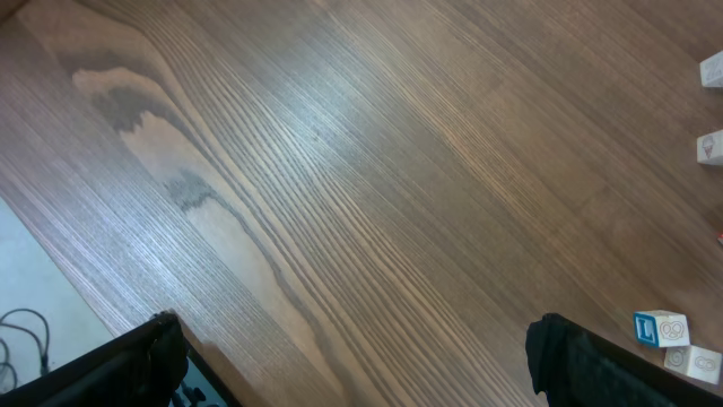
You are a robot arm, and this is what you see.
| side offset from the gripper to the blue-marked cube at pixel [662, 328] | right 29.8 cm |
| the blue-marked cube at pixel [662, 328] offset from the fingertips along pointing direction | 19.9 cm |
